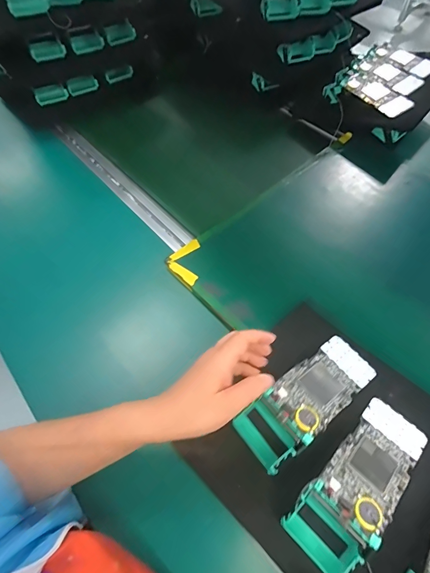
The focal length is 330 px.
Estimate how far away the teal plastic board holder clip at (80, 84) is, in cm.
77.4
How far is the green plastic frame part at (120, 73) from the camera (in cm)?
80.2
